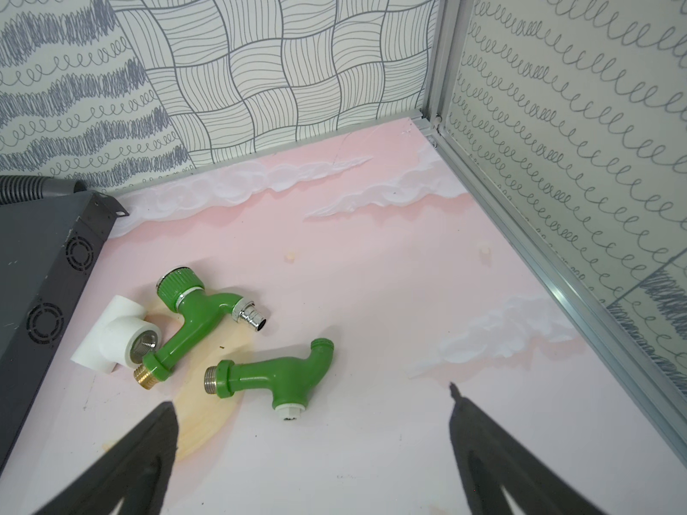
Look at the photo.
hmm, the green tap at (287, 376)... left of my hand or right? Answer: Left.
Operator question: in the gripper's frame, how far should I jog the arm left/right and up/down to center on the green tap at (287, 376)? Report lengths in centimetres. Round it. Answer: Left 2 cm, down 9 cm.
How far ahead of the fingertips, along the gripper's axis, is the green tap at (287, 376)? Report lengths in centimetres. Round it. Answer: 10 cm.
